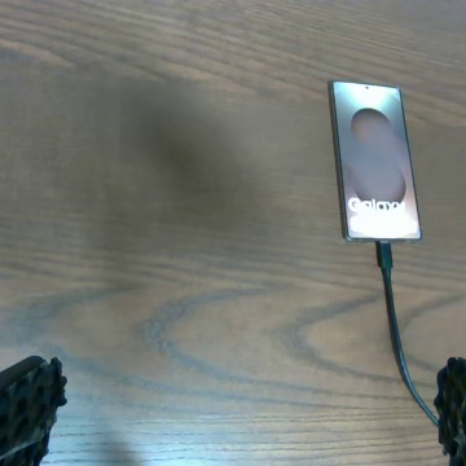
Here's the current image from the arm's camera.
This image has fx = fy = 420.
- The phone — how far ahead of the fingertips along the approach axis?
Options: 13in | 5in | 8in | 3in
- 13in
- Which way is the phone from the fingertips, left or right, and how far?
Options: left by 5in | right by 5in
- right by 5in
